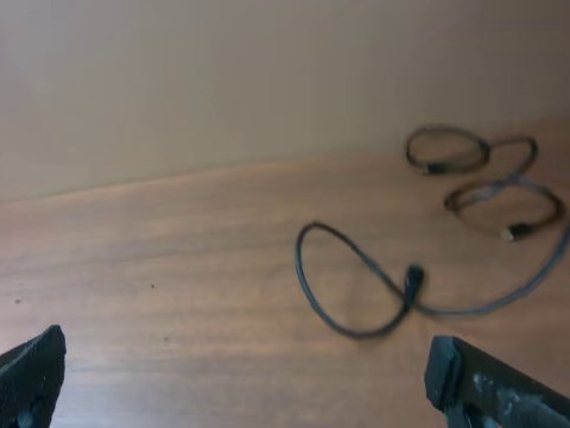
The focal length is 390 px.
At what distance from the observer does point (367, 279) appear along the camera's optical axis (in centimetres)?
39.8

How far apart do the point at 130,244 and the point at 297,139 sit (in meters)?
0.31

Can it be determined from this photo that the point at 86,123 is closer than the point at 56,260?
No

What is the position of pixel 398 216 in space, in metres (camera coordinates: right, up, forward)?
(0.134, -0.004, 0.474)

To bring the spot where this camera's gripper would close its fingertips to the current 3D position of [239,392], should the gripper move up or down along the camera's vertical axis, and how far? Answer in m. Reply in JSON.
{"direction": "down", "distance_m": 0.114}

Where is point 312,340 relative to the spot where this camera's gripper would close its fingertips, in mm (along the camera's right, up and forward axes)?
(33, -79, 255)

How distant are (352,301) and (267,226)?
0.17 meters

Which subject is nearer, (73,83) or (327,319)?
(327,319)

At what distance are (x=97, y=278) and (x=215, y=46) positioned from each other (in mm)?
370

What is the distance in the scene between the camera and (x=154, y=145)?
2.164ft

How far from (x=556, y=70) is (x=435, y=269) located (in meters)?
0.39

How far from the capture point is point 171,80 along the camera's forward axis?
59.4 centimetres

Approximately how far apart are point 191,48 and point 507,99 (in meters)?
0.47

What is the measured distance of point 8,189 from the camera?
28.65 inches

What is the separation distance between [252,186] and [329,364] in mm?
335

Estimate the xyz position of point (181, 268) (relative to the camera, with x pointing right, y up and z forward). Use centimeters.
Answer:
(-12.9, -6.7, 46.6)

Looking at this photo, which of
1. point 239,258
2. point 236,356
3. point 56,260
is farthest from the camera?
point 56,260

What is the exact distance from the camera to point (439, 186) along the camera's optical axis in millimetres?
509

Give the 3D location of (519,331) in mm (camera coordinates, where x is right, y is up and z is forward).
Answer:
(188, -94, 325)

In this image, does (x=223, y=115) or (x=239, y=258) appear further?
(x=223, y=115)

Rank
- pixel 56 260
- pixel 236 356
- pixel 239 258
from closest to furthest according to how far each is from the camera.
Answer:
pixel 236 356 < pixel 239 258 < pixel 56 260

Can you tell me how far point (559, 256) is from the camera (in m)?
0.38

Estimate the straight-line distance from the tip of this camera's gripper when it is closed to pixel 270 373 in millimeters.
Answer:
255

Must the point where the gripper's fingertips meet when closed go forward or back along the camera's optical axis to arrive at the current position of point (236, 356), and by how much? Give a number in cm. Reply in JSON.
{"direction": "forward", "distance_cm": 25.4}

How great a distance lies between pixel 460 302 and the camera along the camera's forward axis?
35.6 cm

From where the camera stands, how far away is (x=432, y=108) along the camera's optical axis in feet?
1.99

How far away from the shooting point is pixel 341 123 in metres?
0.62
